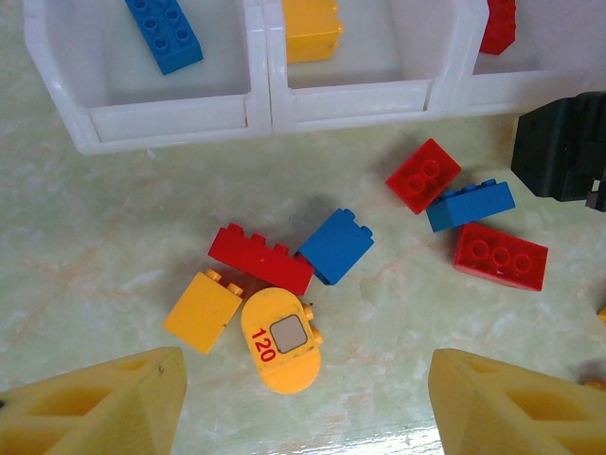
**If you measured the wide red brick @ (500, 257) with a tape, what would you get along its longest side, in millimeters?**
roughly 67 mm

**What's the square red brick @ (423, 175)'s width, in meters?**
roughly 0.032 m

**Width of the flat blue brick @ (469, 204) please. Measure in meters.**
roughly 0.024 m

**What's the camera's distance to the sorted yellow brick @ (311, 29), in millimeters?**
roughly 251 mm

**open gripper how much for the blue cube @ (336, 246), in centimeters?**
roughly 3.9 cm

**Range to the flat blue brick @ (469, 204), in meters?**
roughly 0.249 m

